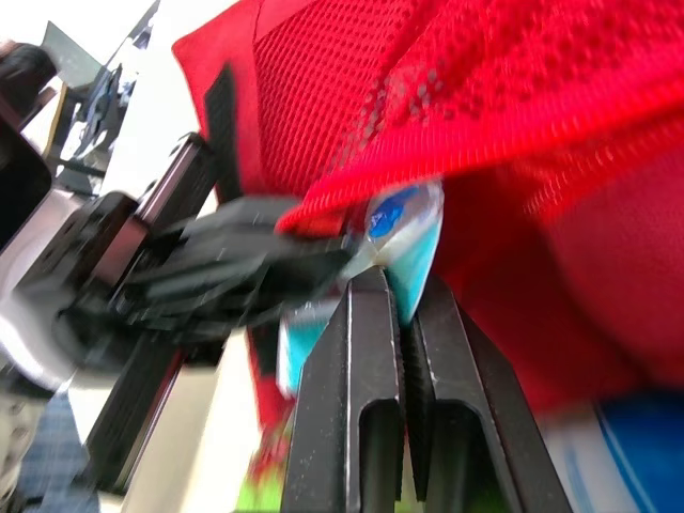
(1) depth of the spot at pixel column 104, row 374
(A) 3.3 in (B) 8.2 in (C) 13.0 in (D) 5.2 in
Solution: D
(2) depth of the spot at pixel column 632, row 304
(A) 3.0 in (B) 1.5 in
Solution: A
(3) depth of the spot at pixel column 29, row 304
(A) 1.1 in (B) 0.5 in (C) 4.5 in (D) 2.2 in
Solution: C
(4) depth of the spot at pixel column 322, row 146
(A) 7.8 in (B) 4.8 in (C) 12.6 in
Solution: B
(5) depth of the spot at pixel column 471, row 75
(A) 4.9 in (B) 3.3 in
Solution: B
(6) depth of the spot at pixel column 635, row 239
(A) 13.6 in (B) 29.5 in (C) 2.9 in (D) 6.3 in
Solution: C
